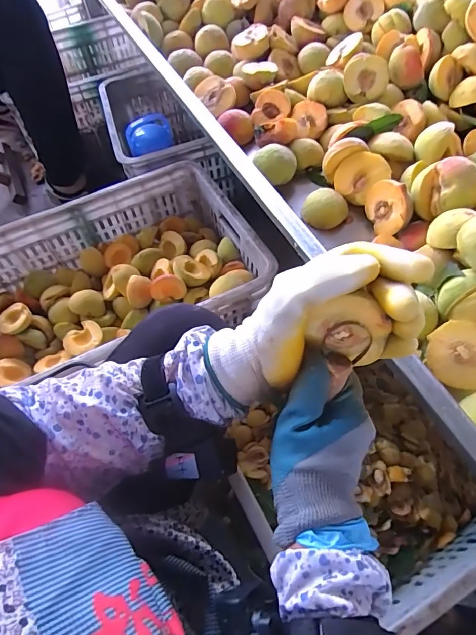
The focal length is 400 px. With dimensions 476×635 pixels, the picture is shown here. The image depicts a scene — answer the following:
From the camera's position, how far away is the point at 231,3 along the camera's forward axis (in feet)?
2.445

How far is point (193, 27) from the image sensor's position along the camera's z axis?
760mm

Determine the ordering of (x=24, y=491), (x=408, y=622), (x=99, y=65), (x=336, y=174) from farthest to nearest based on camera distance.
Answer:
1. (x=99, y=65)
2. (x=336, y=174)
3. (x=408, y=622)
4. (x=24, y=491)

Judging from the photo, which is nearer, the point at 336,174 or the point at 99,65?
the point at 336,174

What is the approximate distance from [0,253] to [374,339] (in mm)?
737

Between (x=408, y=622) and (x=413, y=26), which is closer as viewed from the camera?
(x=408, y=622)

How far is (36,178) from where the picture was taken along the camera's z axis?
118.9 centimetres

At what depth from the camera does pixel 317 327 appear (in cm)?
29.7

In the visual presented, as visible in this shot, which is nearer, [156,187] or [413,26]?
[413,26]

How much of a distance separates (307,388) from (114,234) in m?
0.683

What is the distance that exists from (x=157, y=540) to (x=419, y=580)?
1.067 ft

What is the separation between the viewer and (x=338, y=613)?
232 mm

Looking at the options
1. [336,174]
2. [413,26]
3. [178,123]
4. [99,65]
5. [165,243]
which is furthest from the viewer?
[99,65]

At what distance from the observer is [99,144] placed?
1.082 metres

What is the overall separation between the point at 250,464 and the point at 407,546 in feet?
0.736

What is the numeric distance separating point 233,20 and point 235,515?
2.989ft

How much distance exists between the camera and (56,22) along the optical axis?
3.994 ft

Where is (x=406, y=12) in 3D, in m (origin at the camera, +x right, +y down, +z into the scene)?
(0.271, -0.488, 0.641)

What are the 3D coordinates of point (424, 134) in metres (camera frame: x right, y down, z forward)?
(0.234, -0.229, 0.502)

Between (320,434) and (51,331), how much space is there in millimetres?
612

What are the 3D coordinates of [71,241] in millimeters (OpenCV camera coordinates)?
(-337, -154, 808)

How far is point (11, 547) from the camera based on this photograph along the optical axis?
21.4 cm

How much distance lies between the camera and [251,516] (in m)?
0.447
